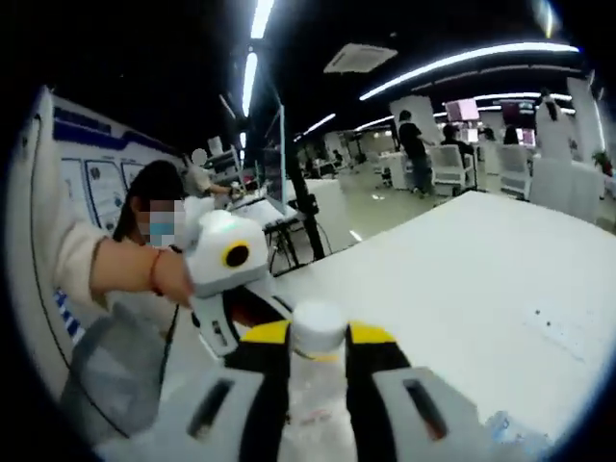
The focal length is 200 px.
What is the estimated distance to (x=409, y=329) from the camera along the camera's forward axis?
25.5 centimetres

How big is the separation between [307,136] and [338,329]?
613.7 centimetres

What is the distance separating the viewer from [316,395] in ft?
0.64

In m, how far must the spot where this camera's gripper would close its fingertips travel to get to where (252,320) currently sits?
0.11

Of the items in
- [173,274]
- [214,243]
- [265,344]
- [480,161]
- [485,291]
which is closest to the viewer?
[265,344]

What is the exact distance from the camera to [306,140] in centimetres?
550.2

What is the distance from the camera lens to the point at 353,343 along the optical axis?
9.1 centimetres

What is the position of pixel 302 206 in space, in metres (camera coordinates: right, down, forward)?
(-0.041, -0.084, 0.590)

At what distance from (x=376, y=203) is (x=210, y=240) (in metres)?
3.52

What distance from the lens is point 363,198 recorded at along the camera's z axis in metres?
3.97

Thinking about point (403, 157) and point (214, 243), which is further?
point (403, 157)

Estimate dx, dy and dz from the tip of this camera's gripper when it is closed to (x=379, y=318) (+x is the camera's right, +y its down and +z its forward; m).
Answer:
(0.091, 0.080, 0.170)

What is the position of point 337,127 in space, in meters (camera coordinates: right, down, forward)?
(0.610, -3.169, 5.341)

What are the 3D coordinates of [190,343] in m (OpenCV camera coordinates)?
(-0.264, 0.226, 0.316)

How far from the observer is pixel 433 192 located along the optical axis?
290.1 centimetres

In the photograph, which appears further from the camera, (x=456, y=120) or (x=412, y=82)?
(x=412, y=82)

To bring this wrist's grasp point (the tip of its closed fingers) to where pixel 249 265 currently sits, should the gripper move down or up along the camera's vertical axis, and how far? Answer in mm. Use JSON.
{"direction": "up", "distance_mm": 29}

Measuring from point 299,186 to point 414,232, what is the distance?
35.7 cm

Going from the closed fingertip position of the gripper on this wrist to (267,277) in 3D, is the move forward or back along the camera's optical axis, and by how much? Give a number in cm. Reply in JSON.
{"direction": "forward", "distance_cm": 7.2}

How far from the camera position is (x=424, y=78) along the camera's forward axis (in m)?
3.35

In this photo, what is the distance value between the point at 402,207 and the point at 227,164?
13.261ft

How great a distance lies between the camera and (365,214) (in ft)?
10.10

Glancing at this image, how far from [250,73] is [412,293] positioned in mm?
3202

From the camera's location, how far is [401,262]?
0.42m

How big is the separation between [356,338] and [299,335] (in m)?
0.03

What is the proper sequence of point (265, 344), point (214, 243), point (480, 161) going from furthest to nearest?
point (480, 161)
point (214, 243)
point (265, 344)

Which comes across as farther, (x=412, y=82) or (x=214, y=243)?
(x=412, y=82)
